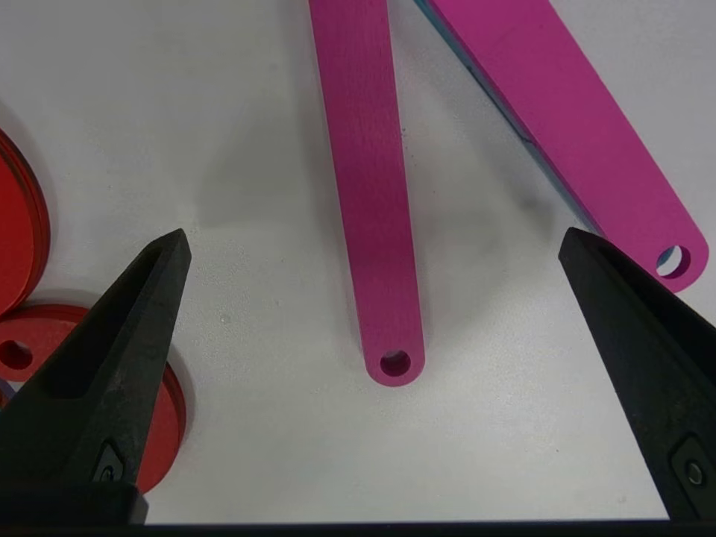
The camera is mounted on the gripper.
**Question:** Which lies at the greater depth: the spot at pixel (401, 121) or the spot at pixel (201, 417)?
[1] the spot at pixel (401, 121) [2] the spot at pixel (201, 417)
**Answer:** 2

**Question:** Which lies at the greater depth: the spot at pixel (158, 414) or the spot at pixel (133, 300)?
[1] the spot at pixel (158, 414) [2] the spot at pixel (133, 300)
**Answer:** 1

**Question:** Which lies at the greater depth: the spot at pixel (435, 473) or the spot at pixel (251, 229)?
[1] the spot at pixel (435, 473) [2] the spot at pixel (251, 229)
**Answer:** 1

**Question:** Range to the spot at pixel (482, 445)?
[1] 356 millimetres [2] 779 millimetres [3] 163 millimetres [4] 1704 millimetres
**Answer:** 3

